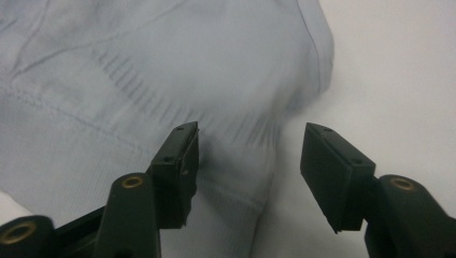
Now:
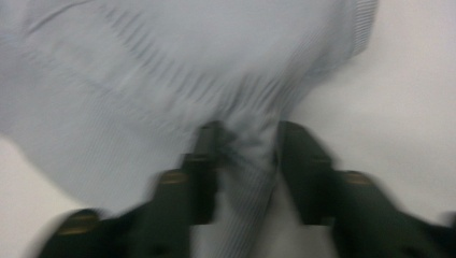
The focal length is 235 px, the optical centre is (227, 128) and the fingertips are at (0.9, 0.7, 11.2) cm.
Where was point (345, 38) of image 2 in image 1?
[313, 80]
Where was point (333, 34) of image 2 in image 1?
[303, 77]
